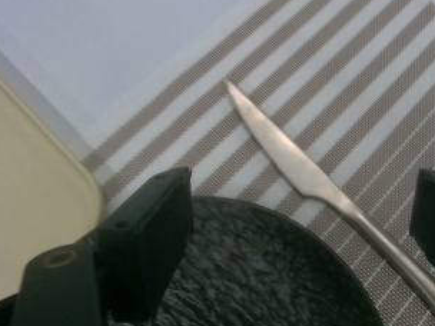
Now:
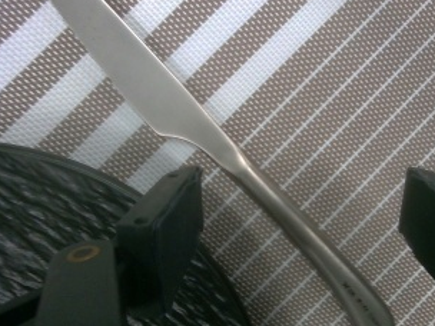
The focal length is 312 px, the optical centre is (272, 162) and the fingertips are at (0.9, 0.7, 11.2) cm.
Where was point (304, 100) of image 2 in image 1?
[389, 172]
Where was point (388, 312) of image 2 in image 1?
out of view
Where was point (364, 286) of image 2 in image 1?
out of view
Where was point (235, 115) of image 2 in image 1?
[347, 183]
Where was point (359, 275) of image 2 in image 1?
out of view
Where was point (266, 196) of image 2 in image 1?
[372, 233]
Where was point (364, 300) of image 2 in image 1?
out of view
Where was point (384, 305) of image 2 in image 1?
out of view
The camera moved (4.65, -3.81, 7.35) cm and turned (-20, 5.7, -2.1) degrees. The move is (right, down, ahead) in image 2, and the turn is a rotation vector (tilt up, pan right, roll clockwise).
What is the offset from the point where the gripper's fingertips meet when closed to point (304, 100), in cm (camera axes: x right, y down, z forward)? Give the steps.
Match in image 1: (389, 172)
Lens distortion: small
With the camera's turn undone = (389, 172) rotated by (20, -5.7, 2.1) degrees = (361, 65)
Disparity in x = 361 - 304 = 57 px
Pixels from centre = 361 - 272 = 89 px
Depth = (focal length * move right - pixels from centre * move ahead) / disparity = (312 * 4.65 - 89 * 7.35) / 57 = (1450.8 - 654.15) / 57 = 796.65 / 57 = 14.0 cm
Right of the camera = (x - centre x) * depth / focal length = (304 - 272) * 14.0 / 312 = 1.4 cm
Down from the camera = (y - centre y) * depth / focal length = (100 - 162) * 14.0 / 312 = -2.8 cm
Offset = (right, down, depth) - fingertips = (1.4, -2.8, 14.0) - (0.9, 0.7, 11.2) = (0.5, -3.5, 2.8) cm
Between the fingers? no
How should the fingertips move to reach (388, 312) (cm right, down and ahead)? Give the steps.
Match in image 1: out of view, so can't triangulate
Depth ≈ 14.1 cm
Right of the camera = (x - centre x) * depth / focal length = (388 - 272) * 14.1 / 312 = 5.2 cm
Down from the camera = (y - centre y) * depth / focal length = (312 - 162) * 14.1 / 312 = 6.8 cm
Offset = (right, down, depth) - fingertips = (5.2, 6.8, 14.1) - (0.9, 0.7, 11.2) = (4.3, 6.1, 2.9) cm
Between the fingers? no
